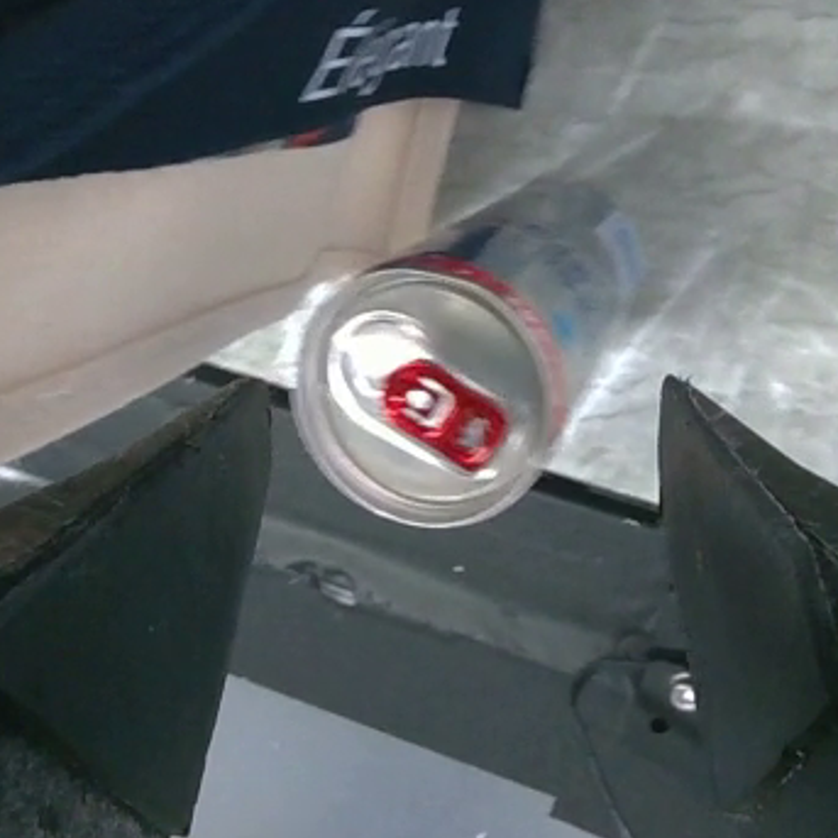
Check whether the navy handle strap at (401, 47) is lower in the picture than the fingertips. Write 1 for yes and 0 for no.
0
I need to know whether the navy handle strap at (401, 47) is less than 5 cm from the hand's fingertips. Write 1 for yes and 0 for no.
0
